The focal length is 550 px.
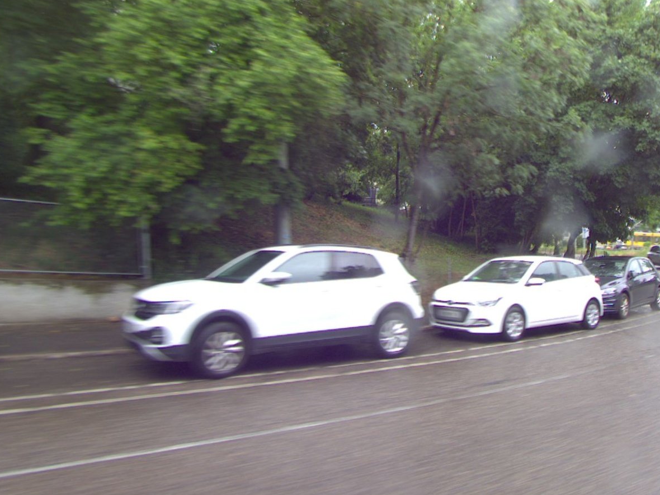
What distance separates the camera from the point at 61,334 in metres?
8.63

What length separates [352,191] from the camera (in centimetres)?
4947

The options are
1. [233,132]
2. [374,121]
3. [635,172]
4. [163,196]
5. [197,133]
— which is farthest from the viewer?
[635,172]

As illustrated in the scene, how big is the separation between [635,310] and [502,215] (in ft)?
58.5

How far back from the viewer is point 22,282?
9265 millimetres

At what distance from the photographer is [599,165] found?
679 inches

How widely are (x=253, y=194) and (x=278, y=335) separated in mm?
3295

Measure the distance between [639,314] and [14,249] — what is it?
508 inches

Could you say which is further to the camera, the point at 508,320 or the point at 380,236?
the point at 380,236

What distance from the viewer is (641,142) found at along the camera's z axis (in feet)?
52.9

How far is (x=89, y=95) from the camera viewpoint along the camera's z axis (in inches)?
373

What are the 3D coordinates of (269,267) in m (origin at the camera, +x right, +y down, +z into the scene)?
(-0.75, 0.24, 7.15)

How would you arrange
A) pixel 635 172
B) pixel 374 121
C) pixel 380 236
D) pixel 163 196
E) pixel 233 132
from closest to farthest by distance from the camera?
1. pixel 233 132
2. pixel 163 196
3. pixel 374 121
4. pixel 635 172
5. pixel 380 236

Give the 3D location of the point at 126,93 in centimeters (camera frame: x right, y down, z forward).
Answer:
(-285, -210, 817)

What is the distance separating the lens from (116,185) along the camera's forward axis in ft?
29.2

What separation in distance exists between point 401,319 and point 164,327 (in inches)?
131

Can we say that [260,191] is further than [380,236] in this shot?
No

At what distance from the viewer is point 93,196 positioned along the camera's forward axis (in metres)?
8.86

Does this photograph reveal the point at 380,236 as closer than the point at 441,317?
No

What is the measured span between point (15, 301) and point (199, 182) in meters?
3.33

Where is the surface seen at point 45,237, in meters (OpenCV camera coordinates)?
(-5.01, -0.16, 10.43)

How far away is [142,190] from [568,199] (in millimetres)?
13850

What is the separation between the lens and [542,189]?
18.7m
